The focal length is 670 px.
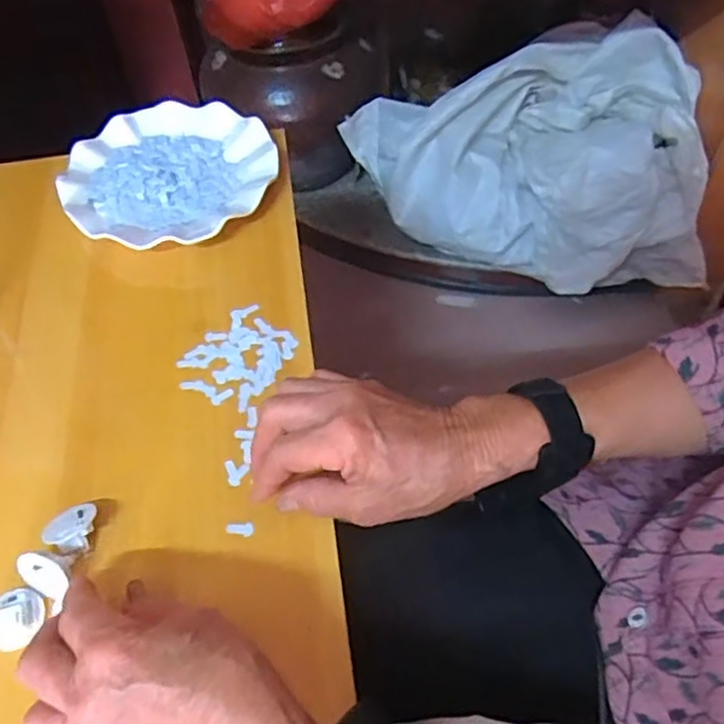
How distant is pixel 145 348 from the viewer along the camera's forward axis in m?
0.506

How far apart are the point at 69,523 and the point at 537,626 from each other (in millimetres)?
303

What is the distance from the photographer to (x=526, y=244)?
1.042m

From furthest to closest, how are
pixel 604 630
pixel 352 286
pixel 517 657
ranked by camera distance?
pixel 352 286 > pixel 517 657 > pixel 604 630

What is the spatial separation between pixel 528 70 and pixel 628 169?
214 mm

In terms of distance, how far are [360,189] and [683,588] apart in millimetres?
1023

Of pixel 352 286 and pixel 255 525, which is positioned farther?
pixel 352 286

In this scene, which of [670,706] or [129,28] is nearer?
[670,706]

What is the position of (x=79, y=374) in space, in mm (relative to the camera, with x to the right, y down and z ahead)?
(-207, 9, 492)

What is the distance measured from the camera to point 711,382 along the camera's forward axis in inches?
14.94

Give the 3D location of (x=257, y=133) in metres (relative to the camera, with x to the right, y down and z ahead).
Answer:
(-0.095, -0.209, 0.613)

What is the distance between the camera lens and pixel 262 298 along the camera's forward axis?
52.3 centimetres

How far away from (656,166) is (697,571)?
0.717m

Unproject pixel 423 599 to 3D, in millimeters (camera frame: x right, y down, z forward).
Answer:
(41, 157, 440)

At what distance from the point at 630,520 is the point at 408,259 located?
30.75 inches

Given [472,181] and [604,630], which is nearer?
[604,630]

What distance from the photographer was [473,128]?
100.2 cm

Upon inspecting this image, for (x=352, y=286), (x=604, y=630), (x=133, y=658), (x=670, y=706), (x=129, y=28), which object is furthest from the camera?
(x=352, y=286)

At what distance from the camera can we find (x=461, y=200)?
1.008 m

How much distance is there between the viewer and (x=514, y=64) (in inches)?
38.28

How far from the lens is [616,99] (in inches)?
38.65

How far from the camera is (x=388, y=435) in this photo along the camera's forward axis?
1.173 ft

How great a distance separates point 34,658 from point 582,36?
1002 mm
